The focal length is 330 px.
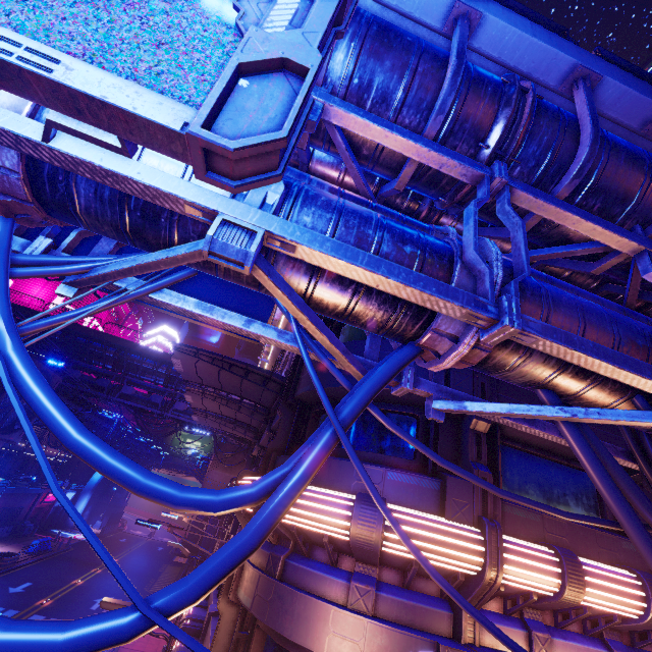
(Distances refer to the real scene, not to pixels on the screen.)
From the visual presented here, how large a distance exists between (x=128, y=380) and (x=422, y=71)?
35291 mm

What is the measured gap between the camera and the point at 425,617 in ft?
18.6

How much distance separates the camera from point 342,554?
6.41 m

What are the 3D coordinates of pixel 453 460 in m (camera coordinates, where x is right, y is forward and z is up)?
(2.73, 6.95, -2.88)

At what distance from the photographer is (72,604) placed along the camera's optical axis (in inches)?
934

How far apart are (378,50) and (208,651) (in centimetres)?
591

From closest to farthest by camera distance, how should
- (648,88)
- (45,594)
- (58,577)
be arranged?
(648,88), (45,594), (58,577)

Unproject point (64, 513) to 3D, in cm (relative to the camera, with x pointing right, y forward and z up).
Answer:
(-3792, 4731, -2728)

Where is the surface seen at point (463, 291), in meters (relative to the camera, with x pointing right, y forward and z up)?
(1.26, 3.00, 0.31)

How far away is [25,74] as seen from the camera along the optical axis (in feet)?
5.94

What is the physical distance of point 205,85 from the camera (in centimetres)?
220

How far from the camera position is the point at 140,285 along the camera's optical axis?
3990mm

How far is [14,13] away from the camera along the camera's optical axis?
202cm

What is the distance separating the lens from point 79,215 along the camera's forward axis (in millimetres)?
3287

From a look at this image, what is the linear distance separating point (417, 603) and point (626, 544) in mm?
4993

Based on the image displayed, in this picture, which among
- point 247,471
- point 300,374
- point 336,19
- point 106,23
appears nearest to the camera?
point 106,23

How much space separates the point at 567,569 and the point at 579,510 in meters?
2.79

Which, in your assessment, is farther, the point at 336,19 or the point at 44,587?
the point at 44,587

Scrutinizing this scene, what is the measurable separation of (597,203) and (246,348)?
221 feet

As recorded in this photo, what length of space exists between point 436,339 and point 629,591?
6779 mm

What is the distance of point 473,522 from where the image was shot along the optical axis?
5.93 m

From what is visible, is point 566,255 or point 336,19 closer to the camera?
point 336,19
